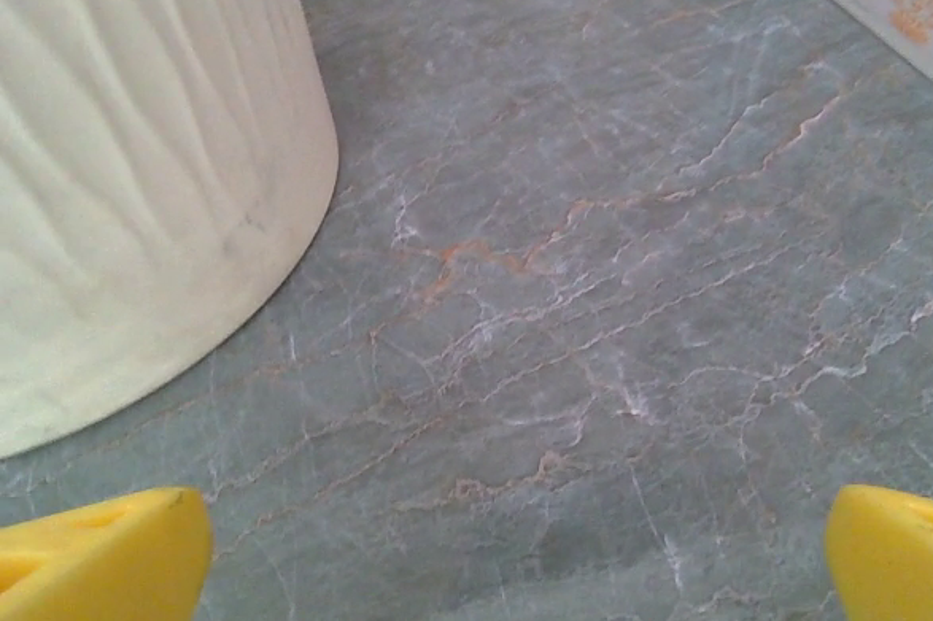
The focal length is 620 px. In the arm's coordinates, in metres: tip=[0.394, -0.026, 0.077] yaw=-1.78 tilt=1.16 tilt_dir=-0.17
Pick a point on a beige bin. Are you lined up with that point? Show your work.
Beige bin: pixel (170, 159)
Spot straight below the gripper: (542, 614)
Gap right in the image ≈ -0.085 m
Gap up in the image ≈ 0.088 m
Image right, in the arm's axes = (cos(yaw), sin(yaw)) = (cos(-1.78), sin(-1.78)) = (-0.208, -0.978)
Image up, in the arm's axes = (-sin(yaw), cos(yaw)) = (0.978, -0.208)
Move = gap right × image right + gap up × image up = -0.085 × (-0.208, -0.978) + 0.088 × (0.978, -0.208) = (0.104, 0.065) m
Target = tip + move = (0.394, -0.026) + (0.104, 0.065) = (0.498, 0.039) m
Length of the move = √(0.104² + 0.065²) = 0.123 m
Lined up (within 0.02 m)? 0.123 ≥ 0.02, so no
